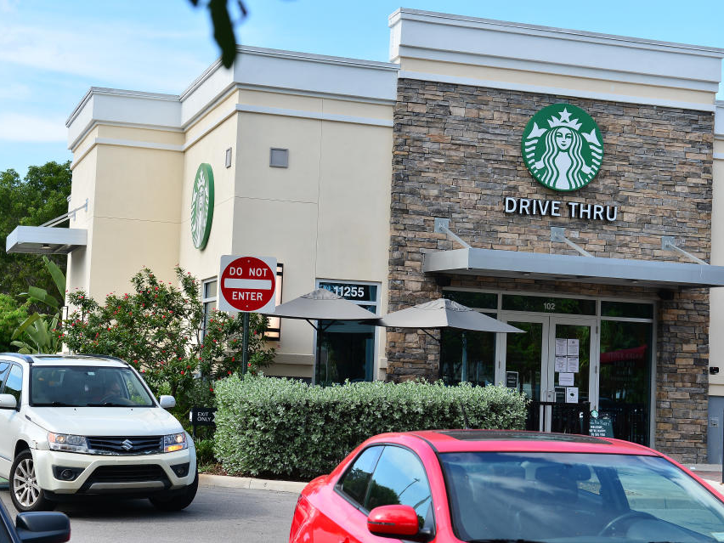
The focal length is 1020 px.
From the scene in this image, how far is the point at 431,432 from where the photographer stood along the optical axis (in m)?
5.95

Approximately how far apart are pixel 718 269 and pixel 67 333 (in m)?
12.3

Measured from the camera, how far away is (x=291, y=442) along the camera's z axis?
1402 cm

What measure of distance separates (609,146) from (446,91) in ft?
11.0

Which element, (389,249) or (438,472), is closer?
(438,472)

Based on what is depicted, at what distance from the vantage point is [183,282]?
19000mm

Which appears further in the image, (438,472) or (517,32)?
(517,32)

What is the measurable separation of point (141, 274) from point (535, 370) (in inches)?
300

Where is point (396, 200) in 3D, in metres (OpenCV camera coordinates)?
(0.62, -1.28, 18.46)

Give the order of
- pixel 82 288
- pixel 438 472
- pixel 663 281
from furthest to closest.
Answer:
pixel 82 288, pixel 663 281, pixel 438 472

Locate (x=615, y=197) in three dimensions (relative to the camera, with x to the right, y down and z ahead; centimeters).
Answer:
(482, -140, 1928)

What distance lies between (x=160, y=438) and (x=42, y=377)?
1.96 metres

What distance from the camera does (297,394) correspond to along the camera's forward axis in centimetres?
1396

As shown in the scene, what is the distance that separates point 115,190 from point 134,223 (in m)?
0.80

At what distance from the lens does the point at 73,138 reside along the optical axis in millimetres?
25066

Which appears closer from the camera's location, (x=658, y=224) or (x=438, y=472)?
(x=438, y=472)

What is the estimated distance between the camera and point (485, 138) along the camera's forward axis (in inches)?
740

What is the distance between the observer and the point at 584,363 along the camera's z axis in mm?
19368

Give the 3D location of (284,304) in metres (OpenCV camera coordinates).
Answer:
(-1.25, 0.53, 16.40)

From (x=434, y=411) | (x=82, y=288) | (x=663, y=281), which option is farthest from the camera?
(x=82, y=288)

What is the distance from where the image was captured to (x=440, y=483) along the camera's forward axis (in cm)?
505

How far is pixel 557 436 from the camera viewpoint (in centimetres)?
592

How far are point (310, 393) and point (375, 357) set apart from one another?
13.9ft
